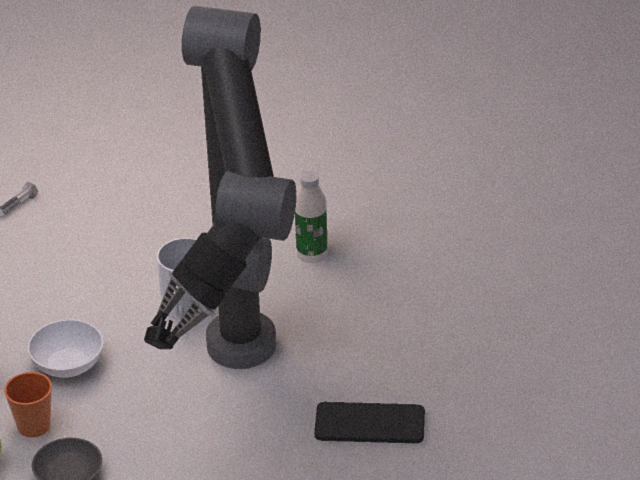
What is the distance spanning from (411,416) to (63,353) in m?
0.553

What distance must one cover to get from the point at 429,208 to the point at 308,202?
0.874ft

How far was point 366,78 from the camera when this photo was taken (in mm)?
3798

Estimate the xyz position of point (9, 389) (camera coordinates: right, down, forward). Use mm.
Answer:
(-456, 219, 3083)

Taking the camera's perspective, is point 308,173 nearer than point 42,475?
No

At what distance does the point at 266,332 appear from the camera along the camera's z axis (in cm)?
321.5

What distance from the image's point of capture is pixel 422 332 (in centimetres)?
325.9

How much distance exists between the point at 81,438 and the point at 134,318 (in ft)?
0.896

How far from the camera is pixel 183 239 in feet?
10.815

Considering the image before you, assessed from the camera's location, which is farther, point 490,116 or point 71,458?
point 490,116

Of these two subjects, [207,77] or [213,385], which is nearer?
[207,77]

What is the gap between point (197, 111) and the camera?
146.91 inches

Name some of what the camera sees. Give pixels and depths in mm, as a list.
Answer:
- bowl [65,347]: 3245 mm
- charger [159,335]: 2791 mm

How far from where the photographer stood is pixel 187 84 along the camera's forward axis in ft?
12.459

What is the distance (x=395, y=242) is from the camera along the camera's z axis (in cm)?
343.2

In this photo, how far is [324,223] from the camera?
336.0cm

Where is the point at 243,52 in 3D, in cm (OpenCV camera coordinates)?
(-10.3, -25.3, 284.0)

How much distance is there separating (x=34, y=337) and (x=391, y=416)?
56.6 centimetres
